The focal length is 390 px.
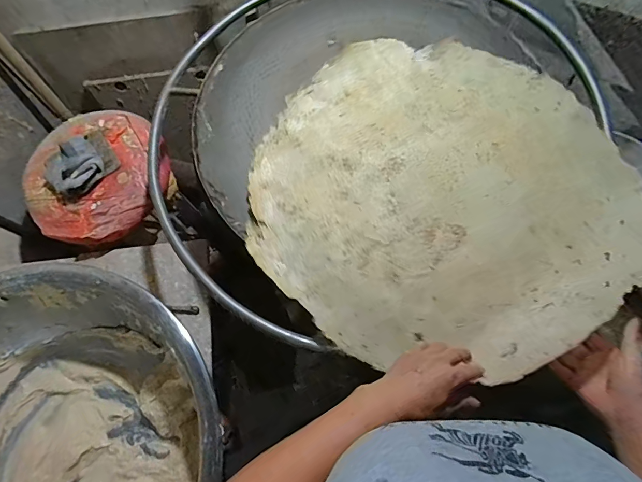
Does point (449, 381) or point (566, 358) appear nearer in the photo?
point (449, 381)

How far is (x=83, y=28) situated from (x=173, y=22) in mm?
235

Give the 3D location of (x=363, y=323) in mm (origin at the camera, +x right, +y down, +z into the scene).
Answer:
(60, 120, 569)

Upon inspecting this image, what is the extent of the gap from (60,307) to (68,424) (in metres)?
0.219

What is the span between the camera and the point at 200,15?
40.19 inches

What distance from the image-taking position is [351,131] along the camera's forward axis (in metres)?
0.682

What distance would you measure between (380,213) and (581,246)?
297 millimetres

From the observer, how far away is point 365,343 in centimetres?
56.1

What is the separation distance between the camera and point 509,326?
55.5 centimetres

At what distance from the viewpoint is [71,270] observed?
24.86 inches

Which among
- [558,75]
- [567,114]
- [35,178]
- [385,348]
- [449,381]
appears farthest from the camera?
[558,75]

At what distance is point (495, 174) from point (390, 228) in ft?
0.638

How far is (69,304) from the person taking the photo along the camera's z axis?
27.95 inches

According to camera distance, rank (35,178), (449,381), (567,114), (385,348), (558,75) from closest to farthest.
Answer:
1. (449,381)
2. (385,348)
3. (567,114)
4. (35,178)
5. (558,75)

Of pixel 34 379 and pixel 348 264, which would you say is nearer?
pixel 348 264

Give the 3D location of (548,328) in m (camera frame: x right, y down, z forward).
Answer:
(0.302, 0.118, 0.537)

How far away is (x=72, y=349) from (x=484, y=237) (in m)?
0.790

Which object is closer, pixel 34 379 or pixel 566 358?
pixel 566 358

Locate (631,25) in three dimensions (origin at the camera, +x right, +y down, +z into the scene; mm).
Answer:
(630, -437, 830)

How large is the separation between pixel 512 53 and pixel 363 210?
1.479 ft

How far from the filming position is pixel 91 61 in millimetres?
1063

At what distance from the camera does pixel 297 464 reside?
0.371 meters

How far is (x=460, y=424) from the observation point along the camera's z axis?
0.312 metres
